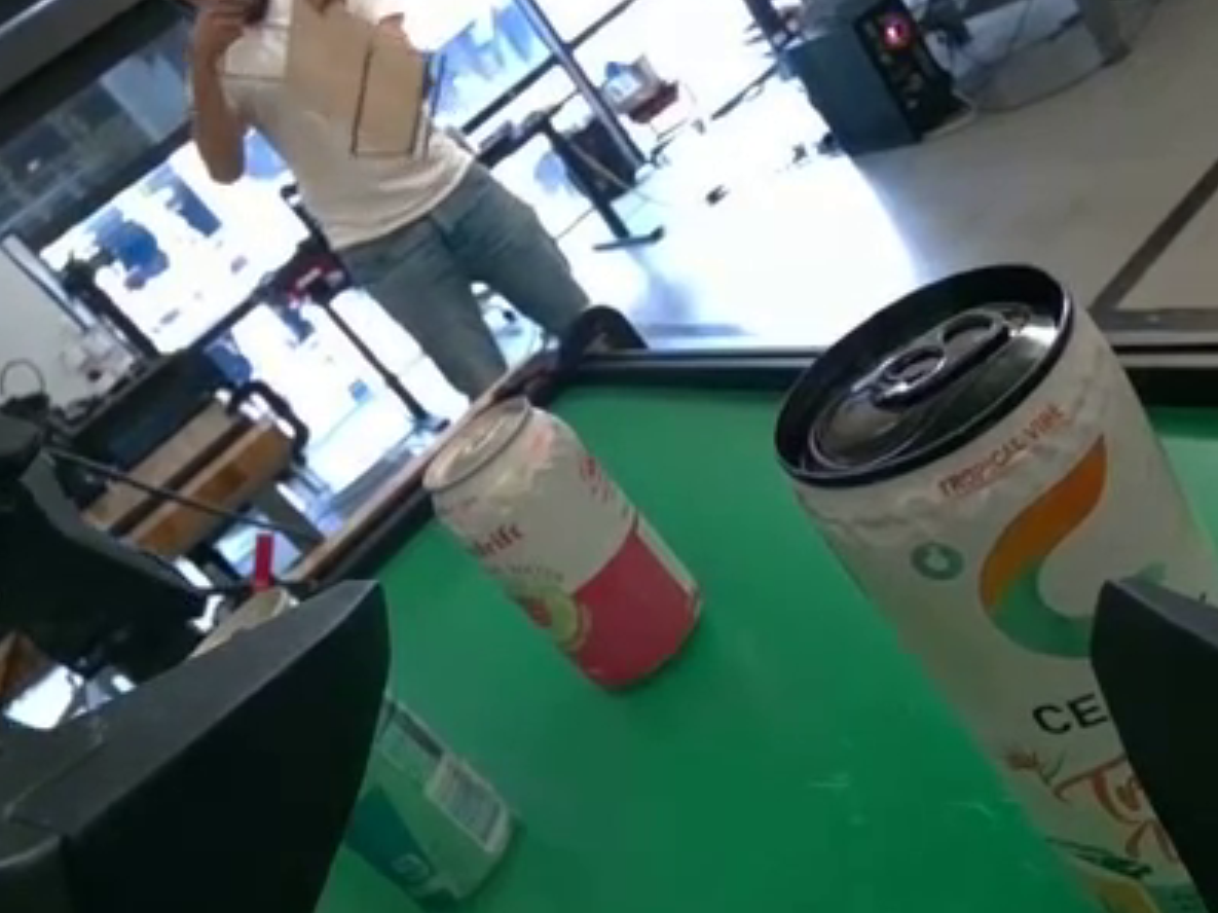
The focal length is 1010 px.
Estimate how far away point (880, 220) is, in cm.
292.9
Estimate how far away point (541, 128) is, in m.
3.654
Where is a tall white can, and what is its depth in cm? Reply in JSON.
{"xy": [972, 458], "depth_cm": 15.6}
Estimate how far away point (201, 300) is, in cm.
351.1
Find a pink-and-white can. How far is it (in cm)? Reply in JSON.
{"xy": [541, 516], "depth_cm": 39.5}
